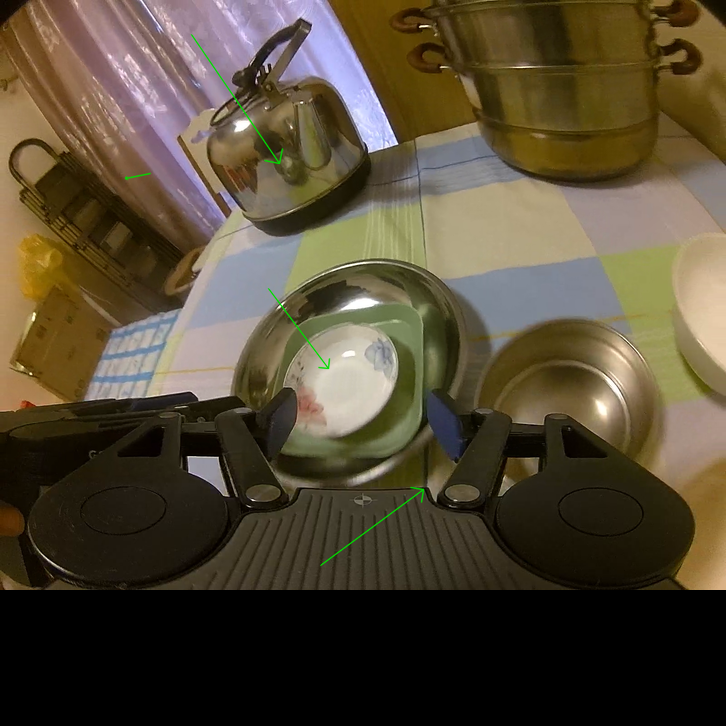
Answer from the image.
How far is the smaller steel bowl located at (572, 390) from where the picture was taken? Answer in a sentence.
The smaller steel bowl located at (572, 390) sits 19.8 centimeters from the camera.
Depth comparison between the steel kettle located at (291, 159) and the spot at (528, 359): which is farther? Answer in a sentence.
Of the pair the steel kettle located at (291, 159) and the spot at (528, 359), the one farther out is the steel kettle located at (291, 159).
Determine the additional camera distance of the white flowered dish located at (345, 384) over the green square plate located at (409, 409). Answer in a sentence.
With the green square plate located at (409, 409) set to zero depth, the white flowered dish located at (345, 384) sits at 3.9 centimeters.
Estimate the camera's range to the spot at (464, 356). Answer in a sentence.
The depth of the spot at (464, 356) is 22.1 centimeters.
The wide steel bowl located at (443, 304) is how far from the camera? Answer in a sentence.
The z-distance from the camera to the wide steel bowl located at (443, 304) is 25.7 centimeters.
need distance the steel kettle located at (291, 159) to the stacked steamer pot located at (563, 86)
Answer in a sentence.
The straight-line distance between the steel kettle located at (291, 159) and the stacked steamer pot located at (563, 86) is 33.3 centimeters.
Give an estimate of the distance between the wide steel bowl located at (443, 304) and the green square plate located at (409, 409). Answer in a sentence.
The real-world distance between the wide steel bowl located at (443, 304) and the green square plate located at (409, 409) is approximately 8.4 centimeters.
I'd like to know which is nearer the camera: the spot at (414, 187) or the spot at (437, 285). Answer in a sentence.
In this photo, of the spot at (414, 187) and the spot at (437, 285), the one closer to the camera is the spot at (437, 285).
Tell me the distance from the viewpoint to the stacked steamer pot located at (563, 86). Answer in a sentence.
The depth at the stacked steamer pot located at (563, 86) is 22.2 centimeters.
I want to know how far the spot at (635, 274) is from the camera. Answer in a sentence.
In this image, the depth of the spot at (635, 274) is roughly 22.1 centimeters.
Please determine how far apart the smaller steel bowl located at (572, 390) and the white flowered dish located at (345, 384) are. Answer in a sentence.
Measured in 3D, the distance from the smaller steel bowl located at (572, 390) to the white flowered dish located at (345, 384) is 18.1 centimeters.
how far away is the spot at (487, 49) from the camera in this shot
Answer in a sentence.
The spot at (487, 49) sits 24.1 centimeters from the camera.
